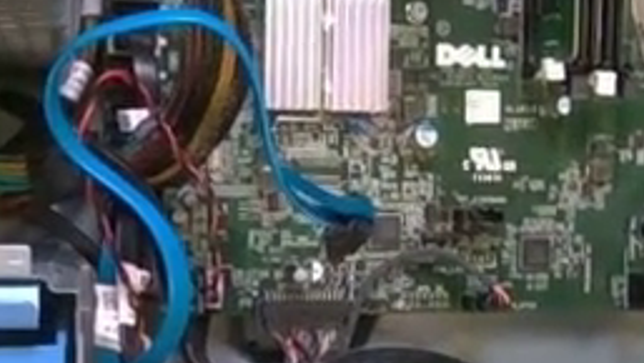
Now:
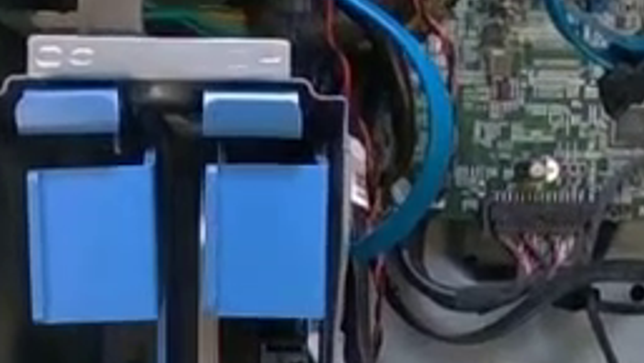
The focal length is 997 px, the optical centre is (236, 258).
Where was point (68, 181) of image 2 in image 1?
out of view
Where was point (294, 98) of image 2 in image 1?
[34, 293]
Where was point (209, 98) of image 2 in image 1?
out of view
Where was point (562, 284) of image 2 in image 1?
out of view
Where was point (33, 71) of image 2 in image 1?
out of view
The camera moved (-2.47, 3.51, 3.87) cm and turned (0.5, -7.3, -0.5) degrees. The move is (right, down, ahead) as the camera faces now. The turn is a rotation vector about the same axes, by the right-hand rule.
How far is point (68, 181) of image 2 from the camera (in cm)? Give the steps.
In image 1: out of view, so can't triangulate
Depth ≈ 16.6 cm
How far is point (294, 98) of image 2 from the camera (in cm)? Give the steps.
In image 1: (34, 293)
Lens distortion: small
Corrected for the turn = (34, 293) rotated by (-0.5, 7.3, 0.5) degrees = (163, 300)
Shift in y = 300 - 98 = 202 px
Pixels from centre = 300 - 258 = 42 px
Depth = (focal length × move down - pixels from centre × move ahead) / shift = (997 × 3.51 - 42 × 3.87) / 202 = (3499.47 - 162.54) / 202 = 3336.93 / 202 = 16.5 cm
